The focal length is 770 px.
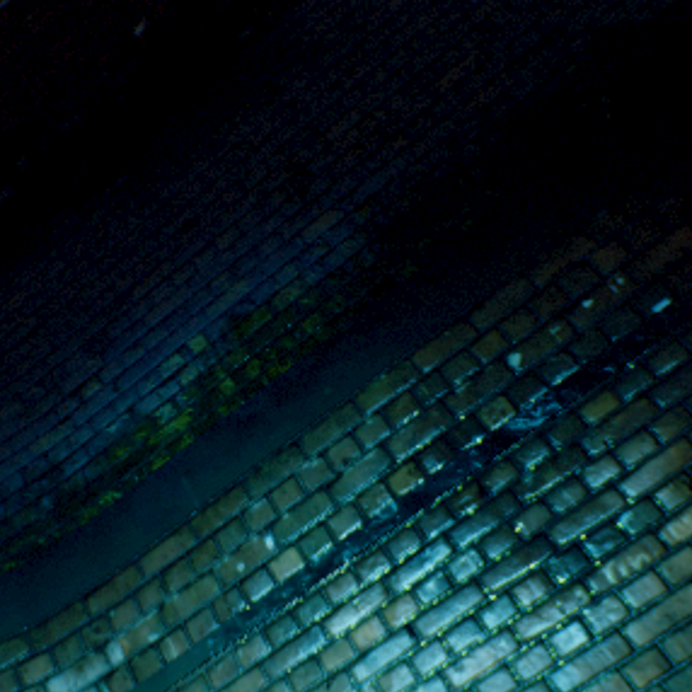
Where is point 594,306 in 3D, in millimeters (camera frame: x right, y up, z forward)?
(896, 139, 2940)

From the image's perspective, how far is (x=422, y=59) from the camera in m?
3.62

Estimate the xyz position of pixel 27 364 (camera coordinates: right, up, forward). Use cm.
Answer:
(-160, -9, 376)

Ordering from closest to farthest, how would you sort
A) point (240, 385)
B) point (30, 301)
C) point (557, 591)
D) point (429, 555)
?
1. point (557, 591)
2. point (429, 555)
3. point (240, 385)
4. point (30, 301)

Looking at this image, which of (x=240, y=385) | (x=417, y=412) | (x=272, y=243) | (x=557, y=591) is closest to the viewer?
(x=557, y=591)

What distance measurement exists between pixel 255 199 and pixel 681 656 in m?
2.51

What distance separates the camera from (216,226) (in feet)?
12.0

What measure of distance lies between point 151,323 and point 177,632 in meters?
1.41

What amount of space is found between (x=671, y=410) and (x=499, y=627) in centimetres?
94

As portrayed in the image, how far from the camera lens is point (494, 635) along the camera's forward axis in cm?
262

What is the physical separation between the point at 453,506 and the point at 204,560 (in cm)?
103

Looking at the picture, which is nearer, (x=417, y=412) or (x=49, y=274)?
(x=417, y=412)

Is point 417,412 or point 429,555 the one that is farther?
point 417,412

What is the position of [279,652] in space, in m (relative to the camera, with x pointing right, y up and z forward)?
(-0.26, -1.15, 2.83)

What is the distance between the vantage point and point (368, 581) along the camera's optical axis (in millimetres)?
2822

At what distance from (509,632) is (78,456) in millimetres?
2024

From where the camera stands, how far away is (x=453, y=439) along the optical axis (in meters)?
2.92

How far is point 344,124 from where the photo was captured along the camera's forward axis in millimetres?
3630

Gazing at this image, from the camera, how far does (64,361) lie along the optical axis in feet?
12.1

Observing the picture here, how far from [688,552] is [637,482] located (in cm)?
26

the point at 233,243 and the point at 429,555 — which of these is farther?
the point at 233,243

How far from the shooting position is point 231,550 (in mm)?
3046

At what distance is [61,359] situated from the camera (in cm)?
370
